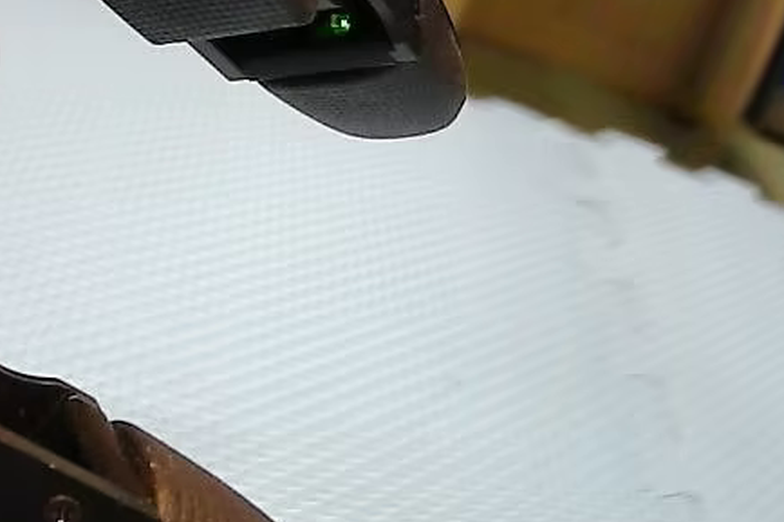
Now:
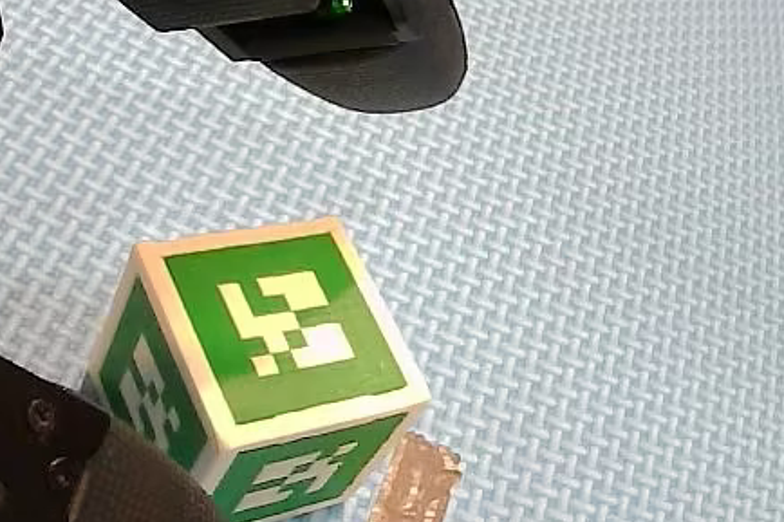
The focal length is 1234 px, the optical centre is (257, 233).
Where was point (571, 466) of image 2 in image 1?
out of view
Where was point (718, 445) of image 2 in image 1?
out of view
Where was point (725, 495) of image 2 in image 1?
out of view
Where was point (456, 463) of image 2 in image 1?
out of view
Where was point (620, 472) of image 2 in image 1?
out of view
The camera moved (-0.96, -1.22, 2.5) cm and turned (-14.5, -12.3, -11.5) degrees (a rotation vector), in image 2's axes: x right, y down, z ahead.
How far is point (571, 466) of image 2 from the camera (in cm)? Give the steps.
Match in image 1: out of view, so can't triangulate
Depth: about 21.2 cm
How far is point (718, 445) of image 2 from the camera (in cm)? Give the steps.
Match in image 1: out of view, so can't triangulate
Depth: about 22.7 cm
